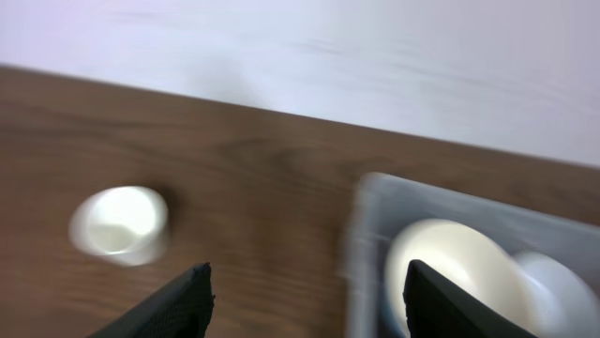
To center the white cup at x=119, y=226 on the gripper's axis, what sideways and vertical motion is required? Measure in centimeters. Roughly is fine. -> 21 centimetres to the left / 14 centimetres down.
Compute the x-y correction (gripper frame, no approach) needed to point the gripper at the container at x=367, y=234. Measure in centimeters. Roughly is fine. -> 7 centimetres to the right / 13 centimetres down.
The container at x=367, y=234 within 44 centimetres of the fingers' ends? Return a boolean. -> True
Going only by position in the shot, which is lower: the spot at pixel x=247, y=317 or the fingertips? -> The spot at pixel x=247, y=317.
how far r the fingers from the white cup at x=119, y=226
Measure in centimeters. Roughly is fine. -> 32 centimetres.
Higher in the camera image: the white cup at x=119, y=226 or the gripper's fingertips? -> The white cup at x=119, y=226.
